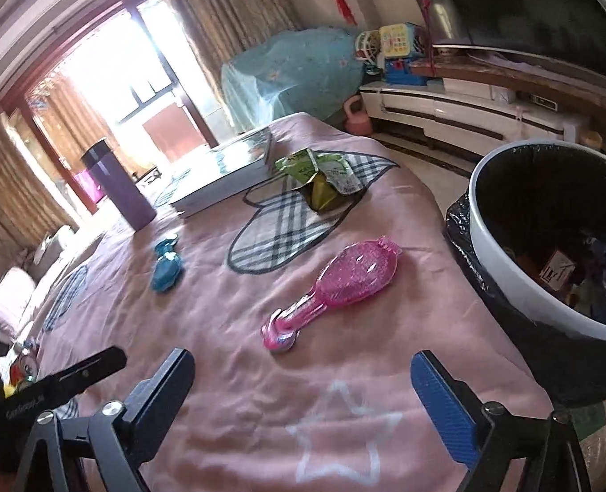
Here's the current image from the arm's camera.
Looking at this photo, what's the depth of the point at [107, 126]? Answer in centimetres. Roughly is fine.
267
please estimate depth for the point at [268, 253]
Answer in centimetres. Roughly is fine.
24
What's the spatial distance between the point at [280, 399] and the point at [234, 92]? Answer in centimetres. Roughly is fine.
217
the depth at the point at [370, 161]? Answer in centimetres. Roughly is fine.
28
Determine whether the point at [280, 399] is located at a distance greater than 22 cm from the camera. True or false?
false
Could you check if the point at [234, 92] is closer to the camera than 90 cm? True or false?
false
